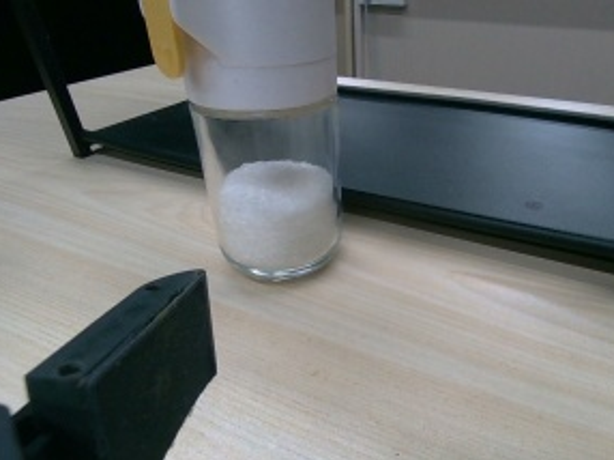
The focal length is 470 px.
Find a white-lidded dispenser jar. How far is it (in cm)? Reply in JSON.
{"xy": [258, 44], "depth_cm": 15.5}
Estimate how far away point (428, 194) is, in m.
0.270
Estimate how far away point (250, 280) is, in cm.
22.1
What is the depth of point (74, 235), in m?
0.256
